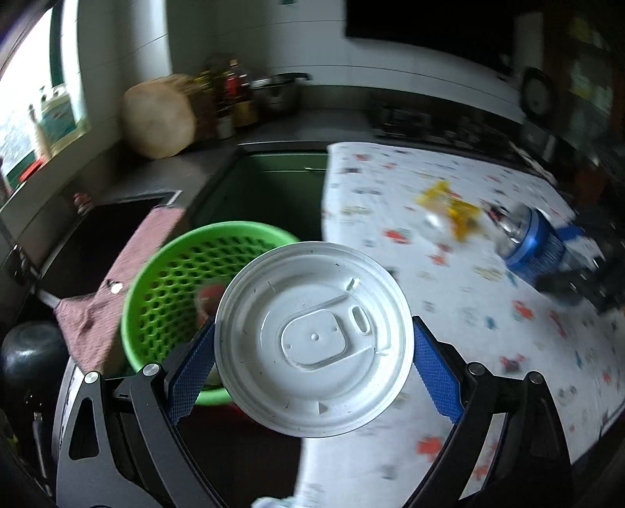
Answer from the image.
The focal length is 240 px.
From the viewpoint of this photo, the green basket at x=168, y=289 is 33 cm away.
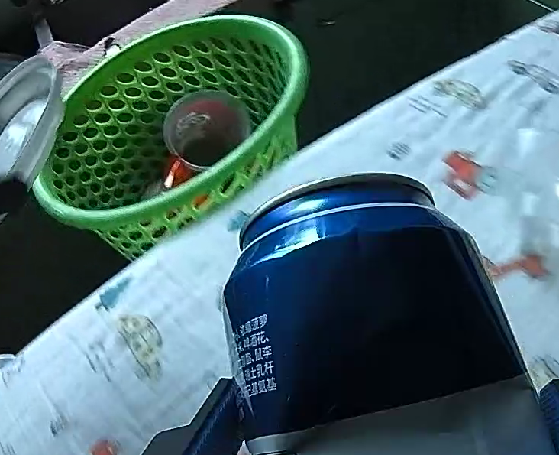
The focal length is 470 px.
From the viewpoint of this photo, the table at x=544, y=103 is 31 cm away.
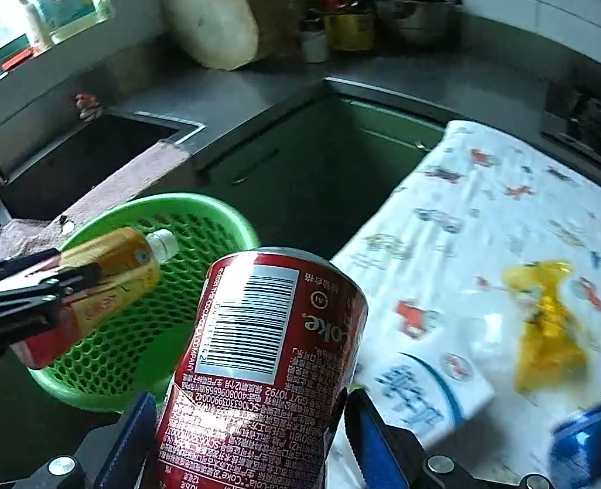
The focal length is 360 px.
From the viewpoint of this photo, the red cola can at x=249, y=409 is 8 cm away.
